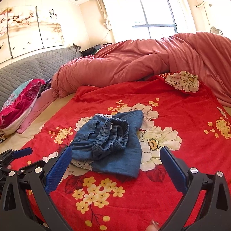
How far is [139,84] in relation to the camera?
1.742 feet

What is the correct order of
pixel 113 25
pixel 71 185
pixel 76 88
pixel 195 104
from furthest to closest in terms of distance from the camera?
pixel 113 25 > pixel 76 88 > pixel 195 104 > pixel 71 185

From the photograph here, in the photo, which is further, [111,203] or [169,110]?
[169,110]

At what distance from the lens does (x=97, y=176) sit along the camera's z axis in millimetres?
216

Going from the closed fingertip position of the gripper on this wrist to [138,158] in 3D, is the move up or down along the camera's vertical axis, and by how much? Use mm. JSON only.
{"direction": "down", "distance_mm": 52}

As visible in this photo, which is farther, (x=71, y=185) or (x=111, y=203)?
(x=71, y=185)

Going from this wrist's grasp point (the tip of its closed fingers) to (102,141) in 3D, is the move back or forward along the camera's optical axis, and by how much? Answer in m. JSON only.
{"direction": "forward", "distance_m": 0.098}

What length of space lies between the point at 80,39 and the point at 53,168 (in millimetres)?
2838

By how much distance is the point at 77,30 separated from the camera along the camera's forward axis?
1.917 meters

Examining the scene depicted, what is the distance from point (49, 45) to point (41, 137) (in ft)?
5.762

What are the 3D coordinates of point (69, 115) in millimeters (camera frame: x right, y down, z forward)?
(-228, 2, 510)

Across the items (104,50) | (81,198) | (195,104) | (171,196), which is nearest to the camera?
(171,196)

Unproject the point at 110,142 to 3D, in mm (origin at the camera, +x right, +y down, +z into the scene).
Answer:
(-10, 62, 247)

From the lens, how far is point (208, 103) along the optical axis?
1.032 ft

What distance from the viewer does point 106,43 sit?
2.392 meters

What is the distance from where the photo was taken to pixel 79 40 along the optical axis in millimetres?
2037

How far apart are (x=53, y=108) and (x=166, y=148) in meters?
0.806

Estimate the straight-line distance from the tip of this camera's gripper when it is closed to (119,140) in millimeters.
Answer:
128

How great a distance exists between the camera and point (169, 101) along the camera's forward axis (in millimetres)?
403

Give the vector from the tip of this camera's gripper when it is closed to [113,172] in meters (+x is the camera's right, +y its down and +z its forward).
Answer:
(-0.005, 0.075, 0.069)

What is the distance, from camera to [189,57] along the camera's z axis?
0.388 m

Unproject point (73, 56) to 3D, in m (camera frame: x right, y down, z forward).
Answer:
(-0.743, -1.050, 1.645)

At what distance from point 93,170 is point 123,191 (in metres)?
0.090

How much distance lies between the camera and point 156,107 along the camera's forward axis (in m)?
0.394

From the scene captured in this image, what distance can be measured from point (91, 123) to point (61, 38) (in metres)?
2.156

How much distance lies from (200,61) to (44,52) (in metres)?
1.825

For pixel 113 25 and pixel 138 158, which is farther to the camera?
pixel 113 25
